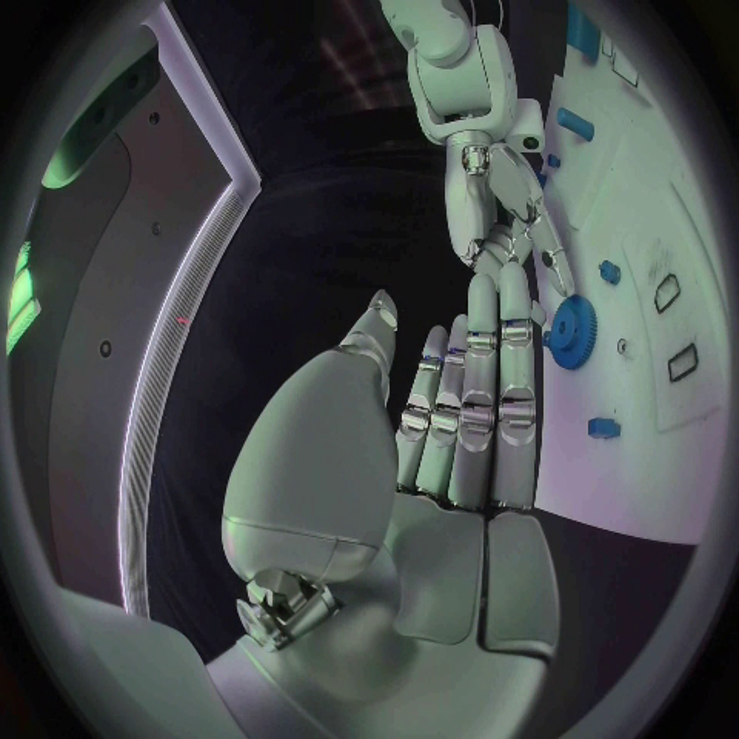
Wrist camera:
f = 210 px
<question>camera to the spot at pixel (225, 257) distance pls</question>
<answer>Approximately 101.5 centimetres.</answer>
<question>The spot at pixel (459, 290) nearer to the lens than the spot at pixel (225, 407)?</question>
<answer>Yep.</answer>
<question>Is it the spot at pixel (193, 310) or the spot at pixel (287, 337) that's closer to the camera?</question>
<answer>That would be the spot at pixel (287, 337).</answer>
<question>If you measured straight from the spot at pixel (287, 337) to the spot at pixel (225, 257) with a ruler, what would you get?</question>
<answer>My estimate is 79.2 centimetres.</answer>
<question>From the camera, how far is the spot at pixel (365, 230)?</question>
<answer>Roughly 78.2 centimetres.</answer>
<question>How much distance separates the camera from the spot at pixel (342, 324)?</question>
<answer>It's roughly 68.8 centimetres from the lens.</answer>
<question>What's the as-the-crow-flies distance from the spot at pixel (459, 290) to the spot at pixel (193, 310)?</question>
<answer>~135.6 centimetres</answer>
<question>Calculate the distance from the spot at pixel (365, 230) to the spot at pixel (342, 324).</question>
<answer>It comes to 35.5 centimetres.</answer>
